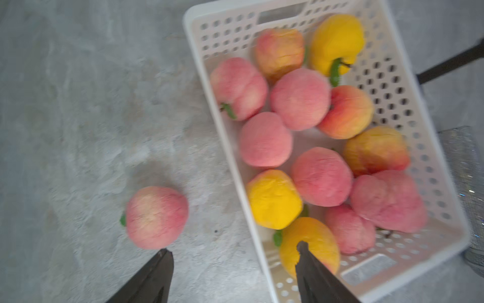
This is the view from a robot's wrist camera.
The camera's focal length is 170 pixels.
To centre the wrinkled pink peach at x=157, y=207 in view, should the wrist camera pan left or right?
Options: right | left
Answer: left
After the wrist spins the camera 360 degrees about its viewing axis, where does the wrinkled pink peach at x=157, y=207 appear, right or left?
Options: right | left
Answer: left
